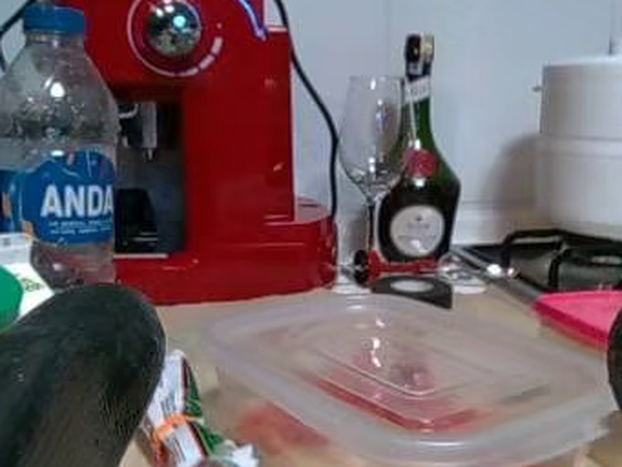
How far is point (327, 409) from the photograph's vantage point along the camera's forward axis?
27.9cm

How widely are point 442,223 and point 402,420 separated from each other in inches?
19.66

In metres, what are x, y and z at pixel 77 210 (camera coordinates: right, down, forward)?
(-0.113, -0.011, 0.363)

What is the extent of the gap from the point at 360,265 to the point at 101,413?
63.5cm

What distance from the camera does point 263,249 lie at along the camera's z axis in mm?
639

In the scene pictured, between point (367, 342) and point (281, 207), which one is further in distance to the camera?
point (281, 207)

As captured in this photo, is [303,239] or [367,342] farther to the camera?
[303,239]

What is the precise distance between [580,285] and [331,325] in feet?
1.11

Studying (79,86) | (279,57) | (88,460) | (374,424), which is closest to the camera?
(88,460)

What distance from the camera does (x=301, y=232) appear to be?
0.65 m

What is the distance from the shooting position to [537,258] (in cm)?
74.0

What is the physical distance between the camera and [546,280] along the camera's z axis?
669mm

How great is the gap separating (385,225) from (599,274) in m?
0.21

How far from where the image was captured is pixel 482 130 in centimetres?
88.3

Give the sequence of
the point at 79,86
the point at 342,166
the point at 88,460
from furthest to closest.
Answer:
1. the point at 342,166
2. the point at 79,86
3. the point at 88,460

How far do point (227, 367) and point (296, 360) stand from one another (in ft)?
0.13

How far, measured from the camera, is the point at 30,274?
1.077ft

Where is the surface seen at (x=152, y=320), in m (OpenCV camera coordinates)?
(-0.021, 0.011, 0.098)

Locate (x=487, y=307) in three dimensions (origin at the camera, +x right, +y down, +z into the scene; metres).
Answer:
(0.151, 0.063, 0.631)

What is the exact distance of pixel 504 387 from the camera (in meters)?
0.31

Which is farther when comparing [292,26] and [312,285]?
[292,26]

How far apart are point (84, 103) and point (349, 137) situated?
395 mm

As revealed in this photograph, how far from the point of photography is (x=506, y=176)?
0.90m
